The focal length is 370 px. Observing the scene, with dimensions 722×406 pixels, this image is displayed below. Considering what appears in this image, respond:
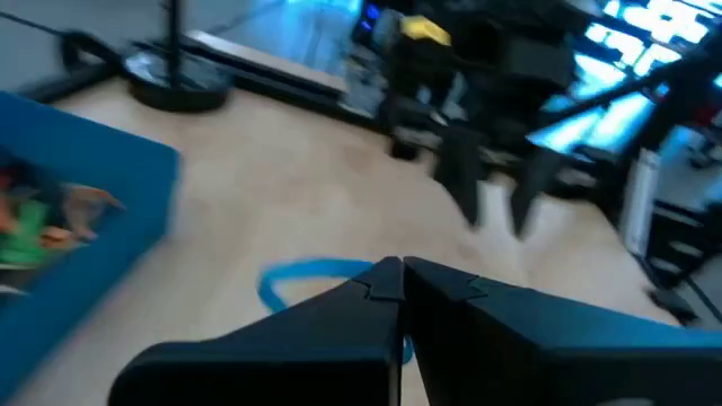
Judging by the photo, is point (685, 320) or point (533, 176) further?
point (685, 320)

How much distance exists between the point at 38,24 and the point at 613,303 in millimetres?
3287

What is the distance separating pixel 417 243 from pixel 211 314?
0.206 metres

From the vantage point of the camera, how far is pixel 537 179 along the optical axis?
262mm

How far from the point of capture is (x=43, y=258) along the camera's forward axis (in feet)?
0.735

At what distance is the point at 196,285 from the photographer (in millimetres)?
267

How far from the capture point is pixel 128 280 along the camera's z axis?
25.6cm

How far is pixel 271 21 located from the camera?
3.505 m

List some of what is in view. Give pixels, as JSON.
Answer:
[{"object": "blue rubber band", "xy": [296, 277]}]

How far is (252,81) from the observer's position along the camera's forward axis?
0.534 meters

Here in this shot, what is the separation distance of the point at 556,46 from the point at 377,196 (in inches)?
9.00

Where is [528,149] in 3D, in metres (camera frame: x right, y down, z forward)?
(0.131, -0.046, 0.289)

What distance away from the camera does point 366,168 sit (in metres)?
0.463

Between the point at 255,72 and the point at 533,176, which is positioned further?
the point at 255,72

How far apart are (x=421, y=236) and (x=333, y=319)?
338 millimetres

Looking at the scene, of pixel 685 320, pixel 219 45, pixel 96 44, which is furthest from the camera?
pixel 219 45

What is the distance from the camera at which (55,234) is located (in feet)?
0.776

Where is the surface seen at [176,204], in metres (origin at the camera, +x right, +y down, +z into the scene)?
(-0.168, -0.003, 0.325)
